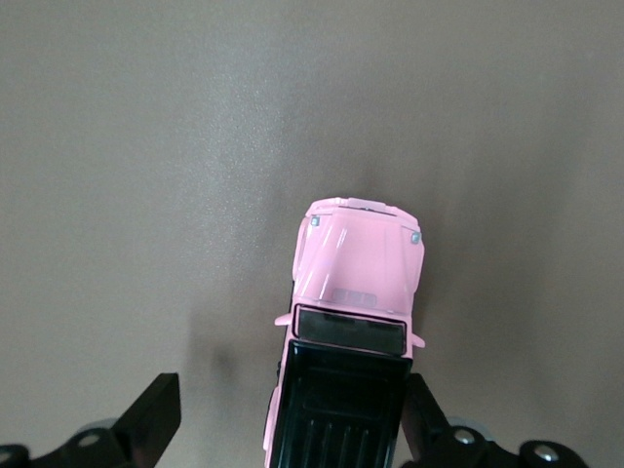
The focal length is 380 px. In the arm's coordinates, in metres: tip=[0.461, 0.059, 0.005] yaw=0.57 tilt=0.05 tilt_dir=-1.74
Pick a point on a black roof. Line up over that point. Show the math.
Black roof: pixel (339, 409)
Spot straight below the gripper: (291, 381)
Error right in the image ≈ 0.020 m
Error up in the image ≈ 0.007 m (measured in the arm's xy plane; from this camera angle, the point appears below the landing spot)
Image right, in the arm's axes = (cos(yaw), sin(yaw)) = (cos(0.57), sin(0.57)) = (0.842, 0.540)
Image up, in the arm's axes = (-sin(yaw), cos(yaw)) = (-0.540, 0.842)
Move = error right × image right + error up × image up = 0.020 × (0.842, 0.540) + 0.007 × (-0.540, 0.842) = (0.013, 0.017) m
Target = tip + move = (0.461, 0.059) + (0.013, 0.017) = (0.474, 0.076) m
Length of the move = √(0.013² + 0.017²) = 0.021 m
Lined up before the move (within 0.02 m)? 0.021 ≥ 0.02, so no
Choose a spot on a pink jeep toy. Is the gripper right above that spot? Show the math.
Pink jeep toy: pixel (356, 292)
Spot straight below the gripper: (291, 381)
Error right in the image ≈ 0.027 m
Error up in the image ≈ 0.043 m
Image right, in the arm's axes = (cos(yaw), sin(yaw)) = (cos(0.57), sin(0.57)) = (0.842, 0.540)
Image up, in the arm's axes = (-sin(yaw), cos(yaw)) = (-0.540, 0.842)
Move = error right × image right + error up × image up = 0.027 × (0.842, 0.540) + 0.043 × (-0.540, 0.842) = (0.000, 0.051) m
Target = tip + move = (0.461, 0.059) + (0.000, 0.051) = (0.461, 0.110) m
Length of the move = √(0.000² + 0.051²) = 0.051 m
Lined up (within 0.02 m)? 0.051 ≥ 0.02, so no
